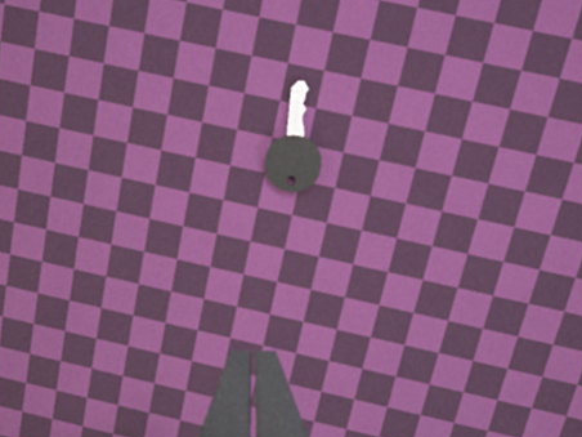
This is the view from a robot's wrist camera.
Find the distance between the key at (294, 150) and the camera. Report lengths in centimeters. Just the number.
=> 26.2
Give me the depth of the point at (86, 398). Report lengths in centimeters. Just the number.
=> 28.7
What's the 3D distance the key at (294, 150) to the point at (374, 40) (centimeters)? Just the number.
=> 5.7
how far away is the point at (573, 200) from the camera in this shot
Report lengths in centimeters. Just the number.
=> 26.4
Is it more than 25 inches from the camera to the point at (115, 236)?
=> no
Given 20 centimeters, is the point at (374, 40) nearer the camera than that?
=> no
